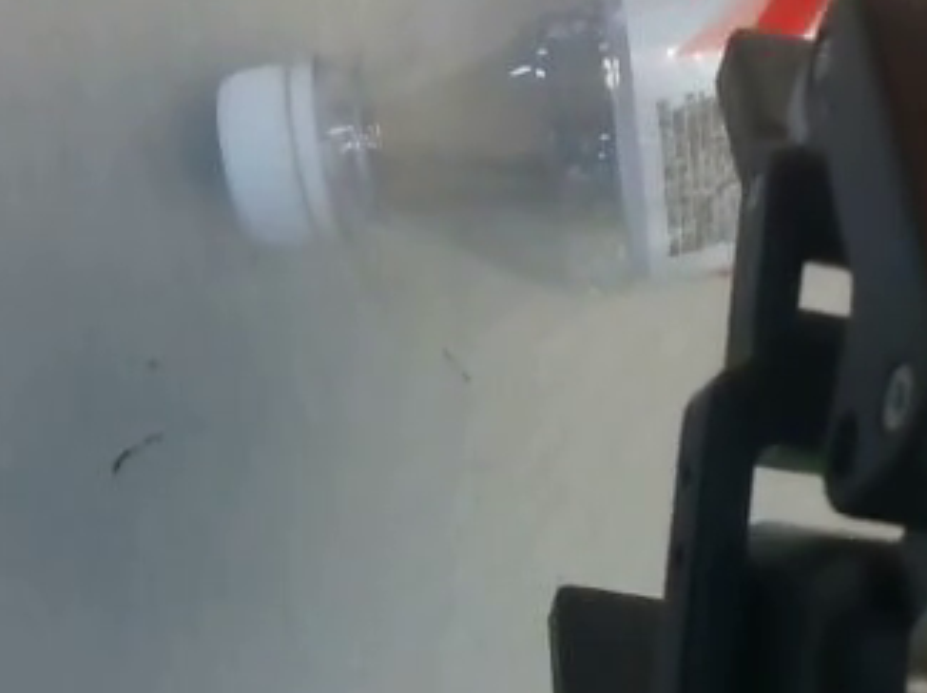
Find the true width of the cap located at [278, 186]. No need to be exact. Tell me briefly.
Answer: Just about 18 mm.
